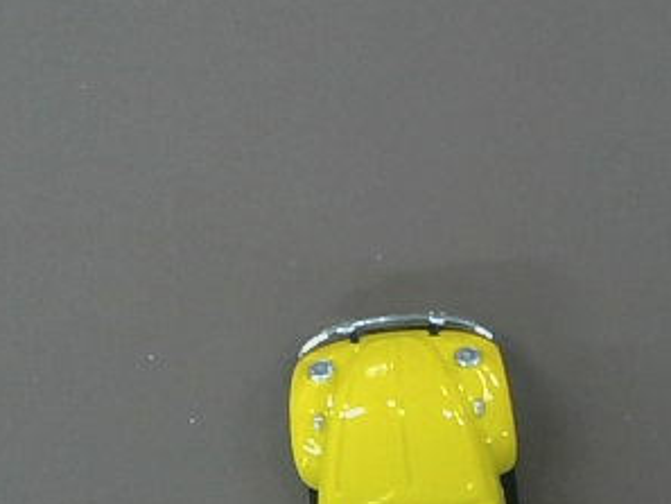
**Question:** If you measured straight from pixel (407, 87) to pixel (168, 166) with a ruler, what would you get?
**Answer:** approximately 5.8 cm

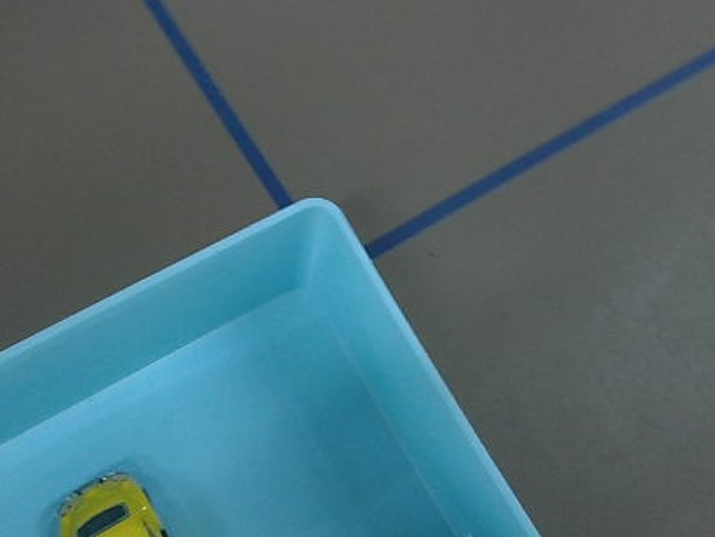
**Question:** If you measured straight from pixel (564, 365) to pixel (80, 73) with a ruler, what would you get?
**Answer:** approximately 35.1 cm

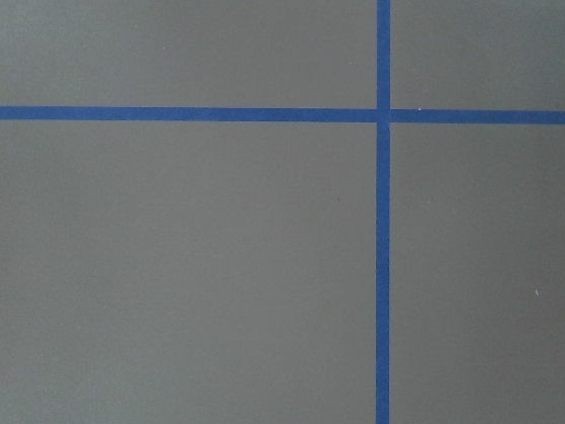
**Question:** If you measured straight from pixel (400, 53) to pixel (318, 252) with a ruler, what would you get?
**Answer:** approximately 16.0 cm

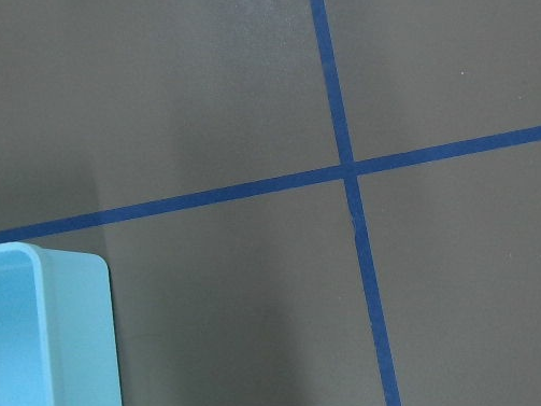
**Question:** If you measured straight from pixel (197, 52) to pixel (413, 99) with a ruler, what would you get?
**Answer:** approximately 16.9 cm

